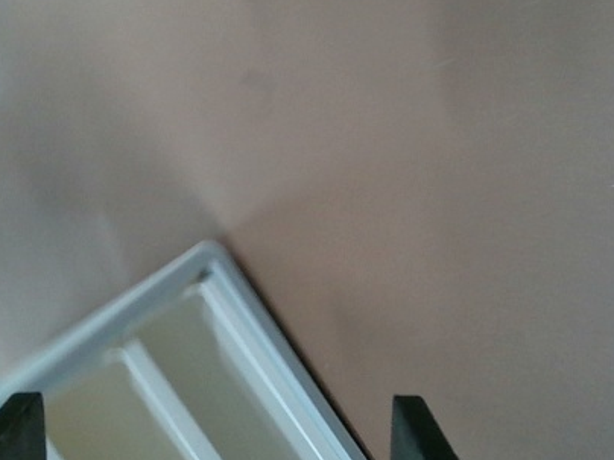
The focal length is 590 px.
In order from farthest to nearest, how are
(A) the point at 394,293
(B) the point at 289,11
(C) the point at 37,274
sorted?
(C) the point at 37,274, (A) the point at 394,293, (B) the point at 289,11

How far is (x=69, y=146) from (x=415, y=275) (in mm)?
267

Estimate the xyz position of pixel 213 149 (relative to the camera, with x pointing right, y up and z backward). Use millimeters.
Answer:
(-56, 48, -344)

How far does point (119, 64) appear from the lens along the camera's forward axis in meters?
0.355

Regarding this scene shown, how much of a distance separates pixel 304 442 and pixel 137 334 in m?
0.131

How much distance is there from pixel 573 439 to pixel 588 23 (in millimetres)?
196

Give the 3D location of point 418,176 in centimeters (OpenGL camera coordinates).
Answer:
(5.2, 2.5, -28.3)

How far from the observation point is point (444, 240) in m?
0.290

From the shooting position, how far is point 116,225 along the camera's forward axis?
42.5 centimetres

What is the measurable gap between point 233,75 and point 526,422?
23.6 cm

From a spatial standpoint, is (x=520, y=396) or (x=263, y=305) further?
(x=263, y=305)

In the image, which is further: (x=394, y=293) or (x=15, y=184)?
(x=15, y=184)

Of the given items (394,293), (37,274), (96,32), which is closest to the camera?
(394,293)

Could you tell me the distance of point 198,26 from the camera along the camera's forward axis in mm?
312

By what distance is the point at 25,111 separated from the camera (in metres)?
0.426

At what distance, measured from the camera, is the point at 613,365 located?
27.4 cm

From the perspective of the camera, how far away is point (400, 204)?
0.295 meters

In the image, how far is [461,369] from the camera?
0.319 metres

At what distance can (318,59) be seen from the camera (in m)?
0.284

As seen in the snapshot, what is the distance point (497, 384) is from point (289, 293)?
125 millimetres

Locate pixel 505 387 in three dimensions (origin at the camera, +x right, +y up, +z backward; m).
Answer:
(0.099, -0.079, -0.309)

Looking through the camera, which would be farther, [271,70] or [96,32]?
[96,32]

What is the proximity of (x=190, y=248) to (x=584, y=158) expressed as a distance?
0.244 metres
